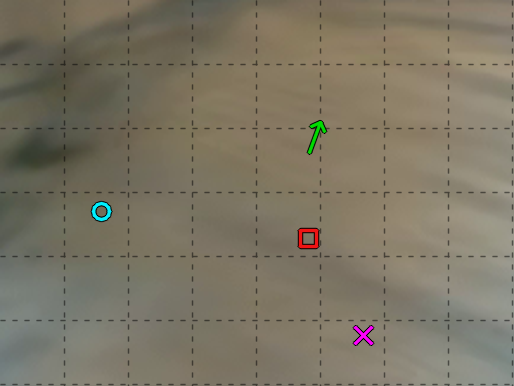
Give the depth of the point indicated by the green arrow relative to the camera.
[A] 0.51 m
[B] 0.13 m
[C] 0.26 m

[C]

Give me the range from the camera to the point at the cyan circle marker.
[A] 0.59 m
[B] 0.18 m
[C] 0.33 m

[C]

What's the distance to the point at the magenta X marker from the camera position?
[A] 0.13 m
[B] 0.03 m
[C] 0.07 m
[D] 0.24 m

[D]

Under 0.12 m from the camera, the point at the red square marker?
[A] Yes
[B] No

[B]

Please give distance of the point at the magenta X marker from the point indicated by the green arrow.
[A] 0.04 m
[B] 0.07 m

[B]

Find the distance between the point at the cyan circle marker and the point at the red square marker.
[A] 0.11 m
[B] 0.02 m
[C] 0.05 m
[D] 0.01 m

[A]

